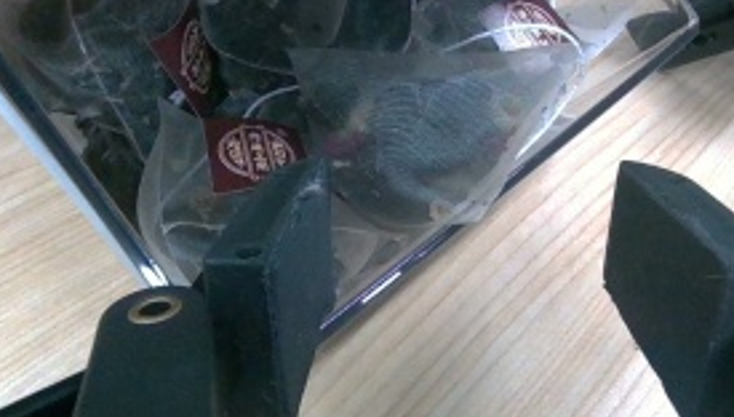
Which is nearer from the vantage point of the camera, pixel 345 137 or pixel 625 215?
pixel 625 215

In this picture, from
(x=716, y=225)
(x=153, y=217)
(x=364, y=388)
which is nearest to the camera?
(x=716, y=225)

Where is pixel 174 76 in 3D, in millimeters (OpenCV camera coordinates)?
(-38, -26, 117)

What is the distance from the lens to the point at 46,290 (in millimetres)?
189

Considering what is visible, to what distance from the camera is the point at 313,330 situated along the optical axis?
9.0 centimetres

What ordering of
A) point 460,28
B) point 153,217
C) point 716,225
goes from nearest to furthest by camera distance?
1. point 716,225
2. point 153,217
3. point 460,28

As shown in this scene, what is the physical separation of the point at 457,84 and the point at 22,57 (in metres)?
0.080

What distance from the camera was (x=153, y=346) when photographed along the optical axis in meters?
0.065

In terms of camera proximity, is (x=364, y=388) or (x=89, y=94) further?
(x=364, y=388)

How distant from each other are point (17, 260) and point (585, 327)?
0.179 meters

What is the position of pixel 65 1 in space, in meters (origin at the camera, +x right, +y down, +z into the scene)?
(-0.056, -0.039, 0.111)

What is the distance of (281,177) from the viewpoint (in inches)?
3.70

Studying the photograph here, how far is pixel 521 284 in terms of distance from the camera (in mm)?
178

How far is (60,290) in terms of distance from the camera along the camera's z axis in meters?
0.188

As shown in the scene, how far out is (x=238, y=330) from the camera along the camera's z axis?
7.4cm

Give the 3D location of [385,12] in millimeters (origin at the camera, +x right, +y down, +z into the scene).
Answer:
(5, -45, 132)

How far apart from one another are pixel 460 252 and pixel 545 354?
41 mm

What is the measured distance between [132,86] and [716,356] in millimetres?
109

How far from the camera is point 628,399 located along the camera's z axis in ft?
0.514

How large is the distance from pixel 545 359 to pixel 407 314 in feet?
0.139

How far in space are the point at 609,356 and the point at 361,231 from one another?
0.323 feet

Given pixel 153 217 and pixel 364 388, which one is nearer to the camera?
pixel 153 217

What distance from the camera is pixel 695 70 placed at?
8.85 inches
